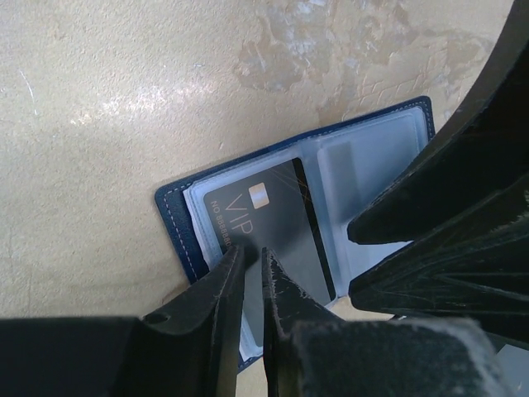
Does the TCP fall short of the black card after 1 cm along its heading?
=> Yes.
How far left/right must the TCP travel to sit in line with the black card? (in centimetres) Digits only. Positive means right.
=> +0.6
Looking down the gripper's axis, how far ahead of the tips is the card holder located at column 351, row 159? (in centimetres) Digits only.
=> 5.7
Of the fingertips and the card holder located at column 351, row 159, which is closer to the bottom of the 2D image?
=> The fingertips.
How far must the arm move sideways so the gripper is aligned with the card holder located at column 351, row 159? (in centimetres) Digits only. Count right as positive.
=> +5.5
